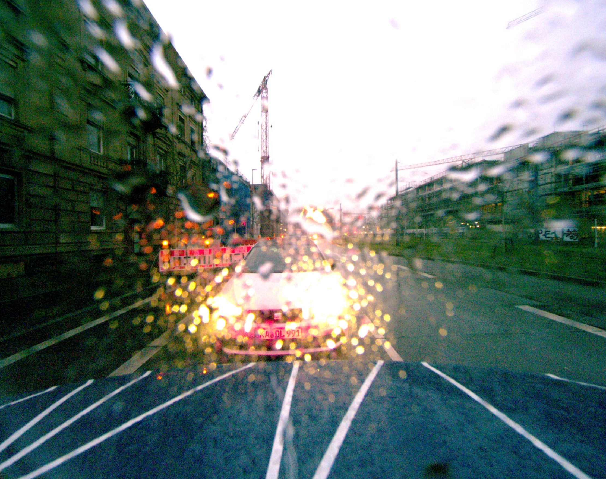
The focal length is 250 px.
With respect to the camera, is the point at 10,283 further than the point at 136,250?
No

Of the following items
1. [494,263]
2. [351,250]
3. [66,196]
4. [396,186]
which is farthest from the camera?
[396,186]

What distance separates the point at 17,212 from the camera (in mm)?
8231

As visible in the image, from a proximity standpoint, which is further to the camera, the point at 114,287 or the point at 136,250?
the point at 136,250

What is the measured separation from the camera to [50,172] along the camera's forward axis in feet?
30.0

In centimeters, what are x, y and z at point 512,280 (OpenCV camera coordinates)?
(637, 125, 766)

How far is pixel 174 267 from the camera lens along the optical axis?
10352mm

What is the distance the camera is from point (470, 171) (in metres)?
72.9

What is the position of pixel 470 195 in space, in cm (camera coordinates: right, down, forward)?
(4810, -1261, 7184)

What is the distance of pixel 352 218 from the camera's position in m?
52.6

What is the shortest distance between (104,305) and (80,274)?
5.24 m

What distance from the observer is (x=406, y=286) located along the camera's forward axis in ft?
24.3

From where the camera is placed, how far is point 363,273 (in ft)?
32.3

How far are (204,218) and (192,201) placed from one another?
3428 millimetres

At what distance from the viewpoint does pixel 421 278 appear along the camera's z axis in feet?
27.9

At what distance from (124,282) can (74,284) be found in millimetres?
1376

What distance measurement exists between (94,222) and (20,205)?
377 centimetres

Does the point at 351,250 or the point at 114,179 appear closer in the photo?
the point at 114,179

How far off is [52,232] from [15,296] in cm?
398

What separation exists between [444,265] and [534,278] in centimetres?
375

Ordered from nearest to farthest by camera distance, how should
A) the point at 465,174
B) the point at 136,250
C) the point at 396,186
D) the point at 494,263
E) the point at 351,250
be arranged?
the point at 494,263 → the point at 136,250 → the point at 351,250 → the point at 396,186 → the point at 465,174

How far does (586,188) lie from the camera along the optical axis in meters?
39.3

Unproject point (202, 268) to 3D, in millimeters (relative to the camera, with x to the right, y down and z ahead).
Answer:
(-4450, 1287, 10843)
